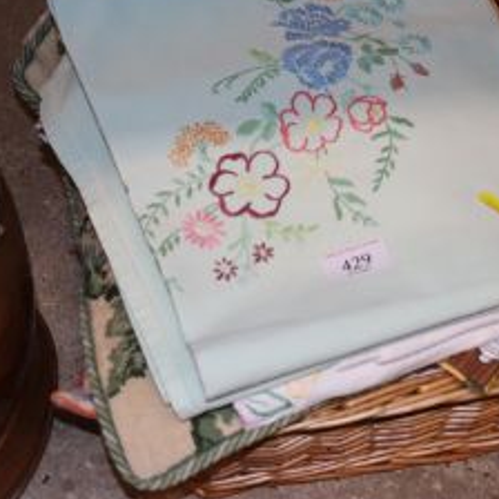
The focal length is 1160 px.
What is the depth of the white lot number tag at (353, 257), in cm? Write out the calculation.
Opposite edges: (325, 269), (388, 251)
Actual size ≈ 4.6 cm
Size in pixels = √((388 − 325)² + (269 − 251)²) = 66 px
Depth = focal length × actual size ÷ size in pixels = 1160 × 4.6 ÷ 66 = 80.8 cm
